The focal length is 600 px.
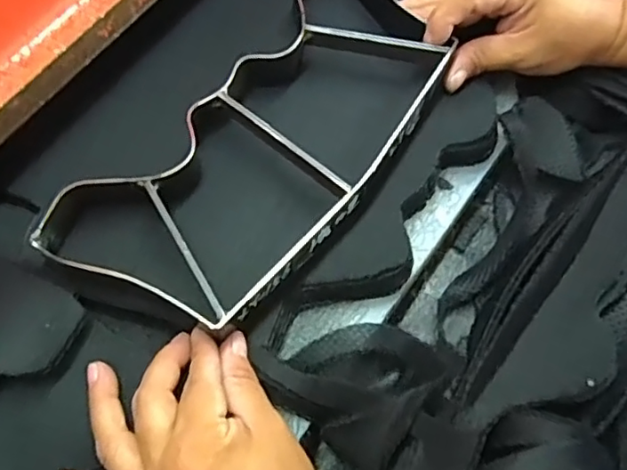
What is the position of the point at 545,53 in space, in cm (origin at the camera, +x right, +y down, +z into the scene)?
(15.1, -11.8, 39.6)

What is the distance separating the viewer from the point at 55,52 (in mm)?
348

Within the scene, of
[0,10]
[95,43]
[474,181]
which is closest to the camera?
[0,10]

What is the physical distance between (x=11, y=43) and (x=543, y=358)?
1.170 feet

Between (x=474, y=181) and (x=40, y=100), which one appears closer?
(x=40, y=100)

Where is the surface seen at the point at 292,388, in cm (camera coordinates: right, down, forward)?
(-1.2, 8.4, 33.2)

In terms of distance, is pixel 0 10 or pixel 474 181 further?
pixel 474 181

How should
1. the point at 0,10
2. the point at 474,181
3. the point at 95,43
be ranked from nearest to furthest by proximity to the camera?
the point at 0,10 < the point at 95,43 < the point at 474,181

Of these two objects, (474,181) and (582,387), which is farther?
(474,181)

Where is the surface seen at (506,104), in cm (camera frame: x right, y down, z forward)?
(14.0, -9.6, 44.4)

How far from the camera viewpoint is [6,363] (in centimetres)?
31.1

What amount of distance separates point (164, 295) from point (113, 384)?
2.27 inches

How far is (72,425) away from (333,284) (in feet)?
0.55

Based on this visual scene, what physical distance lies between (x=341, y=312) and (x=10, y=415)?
0.652 ft

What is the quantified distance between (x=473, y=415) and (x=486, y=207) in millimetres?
169

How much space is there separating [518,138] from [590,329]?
0.410ft

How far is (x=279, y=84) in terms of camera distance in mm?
418

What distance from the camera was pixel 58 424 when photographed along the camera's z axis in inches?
12.68

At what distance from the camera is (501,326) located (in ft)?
1.16

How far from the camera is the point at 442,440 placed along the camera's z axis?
1.078 ft

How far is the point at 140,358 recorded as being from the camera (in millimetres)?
340

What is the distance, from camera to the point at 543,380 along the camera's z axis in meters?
0.33

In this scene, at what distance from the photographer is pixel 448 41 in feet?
1.29
